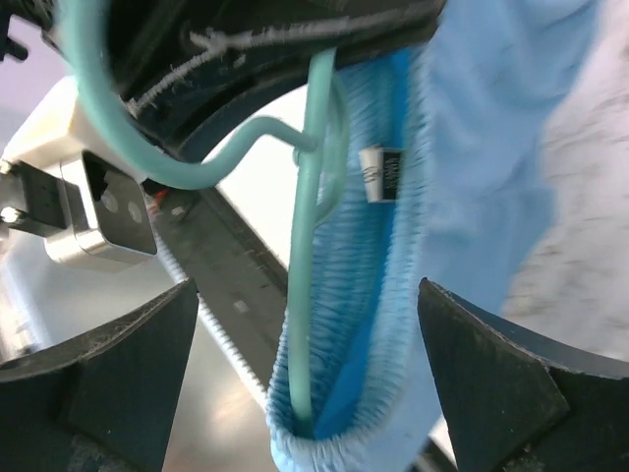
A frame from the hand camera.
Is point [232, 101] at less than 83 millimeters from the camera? no
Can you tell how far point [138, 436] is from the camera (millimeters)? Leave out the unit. 97
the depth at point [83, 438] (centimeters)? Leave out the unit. 7.4
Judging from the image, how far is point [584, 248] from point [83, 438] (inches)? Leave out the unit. 16.9
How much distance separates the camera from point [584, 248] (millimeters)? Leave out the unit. 370
